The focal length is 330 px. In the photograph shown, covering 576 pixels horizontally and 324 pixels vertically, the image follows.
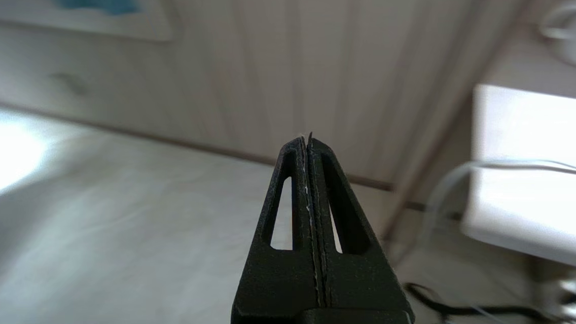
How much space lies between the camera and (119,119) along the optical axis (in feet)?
4.886

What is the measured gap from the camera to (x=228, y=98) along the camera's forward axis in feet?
3.652

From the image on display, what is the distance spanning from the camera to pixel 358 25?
745 millimetres

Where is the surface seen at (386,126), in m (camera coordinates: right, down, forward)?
(0.298, -0.106, 1.016)

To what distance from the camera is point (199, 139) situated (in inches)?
56.11

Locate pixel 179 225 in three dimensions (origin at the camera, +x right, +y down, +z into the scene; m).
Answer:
(-0.423, 0.252, 1.312)

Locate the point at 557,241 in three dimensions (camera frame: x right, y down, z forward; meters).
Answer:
(0.335, 0.098, 0.428)

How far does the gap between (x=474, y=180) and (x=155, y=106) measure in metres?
1.162

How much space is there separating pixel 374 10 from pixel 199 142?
0.966 meters

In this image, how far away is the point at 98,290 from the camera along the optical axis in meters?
1.213

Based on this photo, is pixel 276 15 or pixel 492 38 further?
pixel 276 15

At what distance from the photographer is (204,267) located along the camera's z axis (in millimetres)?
1217

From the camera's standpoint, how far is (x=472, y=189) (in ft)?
1.483

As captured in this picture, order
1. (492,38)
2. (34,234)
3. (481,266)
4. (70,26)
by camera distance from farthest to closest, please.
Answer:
(34,234), (481,266), (70,26), (492,38)

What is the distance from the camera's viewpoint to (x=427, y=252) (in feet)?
3.932

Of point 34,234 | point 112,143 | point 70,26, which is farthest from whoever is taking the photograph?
point 112,143

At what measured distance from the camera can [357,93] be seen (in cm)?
92.8

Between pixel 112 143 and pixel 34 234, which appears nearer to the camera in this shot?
pixel 34 234

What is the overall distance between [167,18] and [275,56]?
0.296 meters

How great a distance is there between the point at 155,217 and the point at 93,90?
22.40 inches

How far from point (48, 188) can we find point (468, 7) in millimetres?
1686

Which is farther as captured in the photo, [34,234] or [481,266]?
[34,234]

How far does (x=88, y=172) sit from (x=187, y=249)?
0.645 metres
